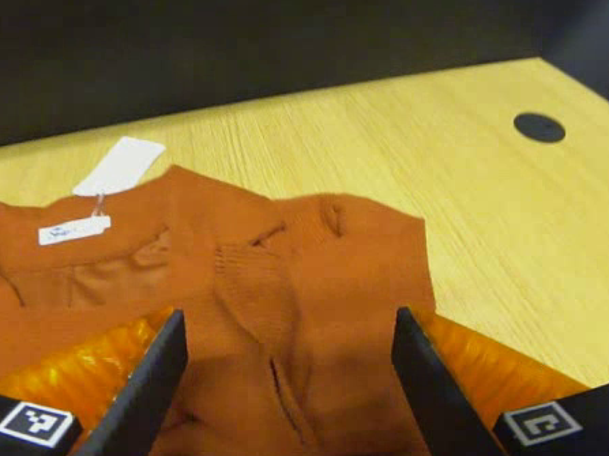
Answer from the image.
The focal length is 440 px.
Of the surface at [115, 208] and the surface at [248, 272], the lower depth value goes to the surface at [248, 272].
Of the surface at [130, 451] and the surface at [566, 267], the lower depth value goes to the surface at [130, 451].
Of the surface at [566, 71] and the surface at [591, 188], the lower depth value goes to the surface at [591, 188].
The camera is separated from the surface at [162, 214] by 27.7 cm.
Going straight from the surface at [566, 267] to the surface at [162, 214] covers 26.7 cm.
